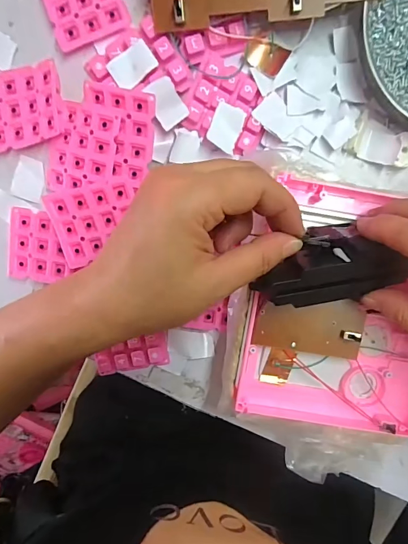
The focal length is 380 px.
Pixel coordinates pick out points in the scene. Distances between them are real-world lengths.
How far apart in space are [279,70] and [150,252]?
17.6 centimetres

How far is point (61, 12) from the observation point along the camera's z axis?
0.907ft

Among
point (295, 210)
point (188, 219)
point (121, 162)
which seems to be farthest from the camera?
point (121, 162)

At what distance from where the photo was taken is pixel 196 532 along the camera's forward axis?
0.690ft

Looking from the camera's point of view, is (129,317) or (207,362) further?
(207,362)

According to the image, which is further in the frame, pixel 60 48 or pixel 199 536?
pixel 60 48

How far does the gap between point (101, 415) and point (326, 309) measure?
0.250m

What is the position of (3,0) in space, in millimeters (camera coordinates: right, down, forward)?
(-132, -177, 289)

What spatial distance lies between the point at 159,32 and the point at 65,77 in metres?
0.071

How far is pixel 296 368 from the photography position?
0.263m

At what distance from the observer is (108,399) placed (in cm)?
37.2

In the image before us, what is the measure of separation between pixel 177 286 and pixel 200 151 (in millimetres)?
136

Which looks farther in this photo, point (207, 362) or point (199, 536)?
point (207, 362)

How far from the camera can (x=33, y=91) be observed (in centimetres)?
27.9

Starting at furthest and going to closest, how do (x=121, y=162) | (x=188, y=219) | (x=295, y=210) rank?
(x=121, y=162) → (x=295, y=210) → (x=188, y=219)

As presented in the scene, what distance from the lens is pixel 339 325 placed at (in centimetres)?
25.3

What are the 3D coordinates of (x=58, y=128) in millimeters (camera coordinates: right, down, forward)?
(-96, -93, 274)

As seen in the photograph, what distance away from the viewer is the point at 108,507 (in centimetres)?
33.7

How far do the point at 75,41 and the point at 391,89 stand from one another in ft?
0.716

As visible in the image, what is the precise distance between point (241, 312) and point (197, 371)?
7.6cm

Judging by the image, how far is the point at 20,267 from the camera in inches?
11.35

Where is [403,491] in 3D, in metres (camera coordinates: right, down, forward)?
(0.173, 0.191, 0.294)

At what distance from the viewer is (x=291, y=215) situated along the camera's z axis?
20.6 cm
